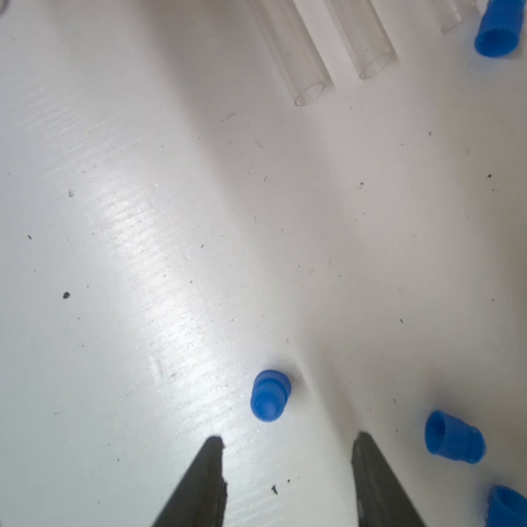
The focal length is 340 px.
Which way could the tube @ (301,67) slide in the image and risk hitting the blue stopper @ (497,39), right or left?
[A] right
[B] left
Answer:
[A]
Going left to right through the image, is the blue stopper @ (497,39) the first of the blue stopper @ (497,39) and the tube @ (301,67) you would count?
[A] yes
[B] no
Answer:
[B]
